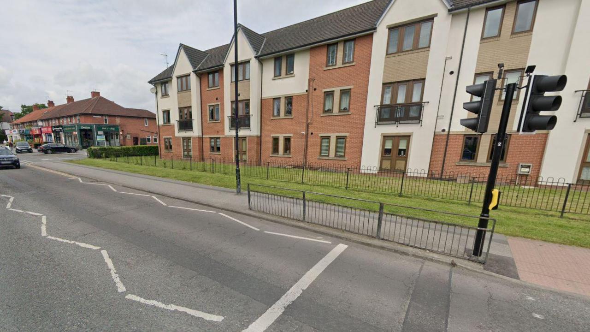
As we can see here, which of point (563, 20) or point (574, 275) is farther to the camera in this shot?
point (563, 20)

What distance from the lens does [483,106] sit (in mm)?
3969

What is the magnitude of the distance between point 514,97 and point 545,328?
13.4 m

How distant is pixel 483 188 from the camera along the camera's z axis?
1056 cm

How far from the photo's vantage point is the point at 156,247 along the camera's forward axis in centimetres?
480

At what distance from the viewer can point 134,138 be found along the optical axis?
150ft

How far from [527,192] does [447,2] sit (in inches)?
420

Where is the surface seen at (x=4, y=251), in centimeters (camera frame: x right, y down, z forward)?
(-620, 183, 446)

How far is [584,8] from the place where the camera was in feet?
30.5

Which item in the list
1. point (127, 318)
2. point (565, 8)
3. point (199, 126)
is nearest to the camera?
point (127, 318)

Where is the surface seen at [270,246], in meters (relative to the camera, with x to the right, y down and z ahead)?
(-0.58, 1.93, 4.98)

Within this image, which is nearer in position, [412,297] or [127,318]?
[127,318]

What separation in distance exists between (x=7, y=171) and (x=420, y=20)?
98.1 feet

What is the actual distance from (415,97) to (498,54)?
4093 millimetres

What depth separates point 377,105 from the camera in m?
13.7

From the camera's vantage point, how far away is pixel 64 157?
2680 centimetres

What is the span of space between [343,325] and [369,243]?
2.63 meters

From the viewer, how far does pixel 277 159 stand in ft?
59.5

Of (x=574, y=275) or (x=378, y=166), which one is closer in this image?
(x=574, y=275)

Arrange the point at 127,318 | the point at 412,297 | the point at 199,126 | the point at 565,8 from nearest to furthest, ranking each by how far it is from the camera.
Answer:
the point at 127,318, the point at 412,297, the point at 565,8, the point at 199,126

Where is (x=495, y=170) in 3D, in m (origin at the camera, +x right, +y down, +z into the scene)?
(3.94, 0.10, 4.11)

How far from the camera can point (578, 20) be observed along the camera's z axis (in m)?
9.38

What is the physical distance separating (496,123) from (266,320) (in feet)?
49.1
